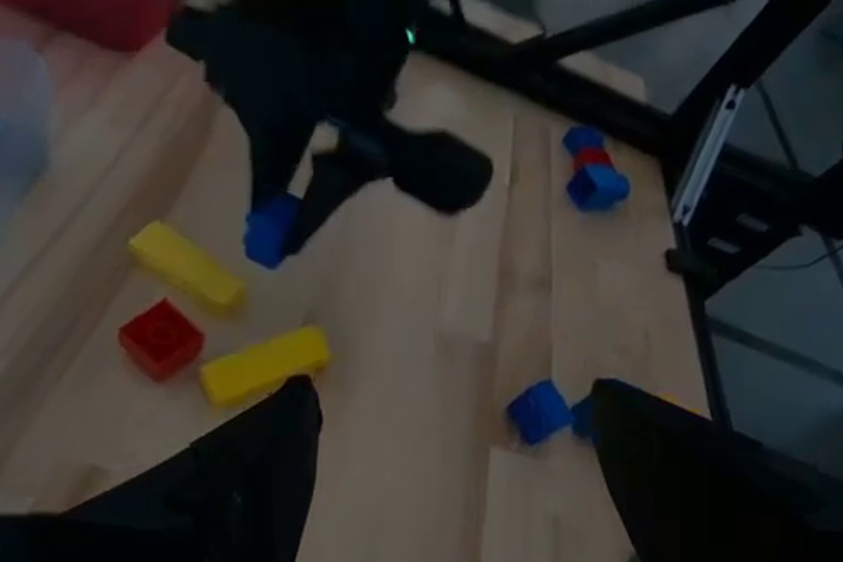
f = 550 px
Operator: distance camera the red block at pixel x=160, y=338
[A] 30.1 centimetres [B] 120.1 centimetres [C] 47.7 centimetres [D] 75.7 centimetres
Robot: [A]
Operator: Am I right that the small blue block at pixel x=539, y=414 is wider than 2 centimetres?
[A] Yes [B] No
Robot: [A]
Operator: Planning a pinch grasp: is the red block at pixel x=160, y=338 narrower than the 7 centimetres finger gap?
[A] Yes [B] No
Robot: [A]
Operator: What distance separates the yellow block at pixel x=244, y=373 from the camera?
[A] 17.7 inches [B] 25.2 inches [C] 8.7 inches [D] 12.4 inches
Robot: [D]
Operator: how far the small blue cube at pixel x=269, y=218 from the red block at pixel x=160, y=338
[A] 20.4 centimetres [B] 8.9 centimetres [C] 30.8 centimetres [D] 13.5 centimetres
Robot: [B]
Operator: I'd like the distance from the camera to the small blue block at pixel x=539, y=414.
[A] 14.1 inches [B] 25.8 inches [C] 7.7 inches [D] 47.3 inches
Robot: [A]
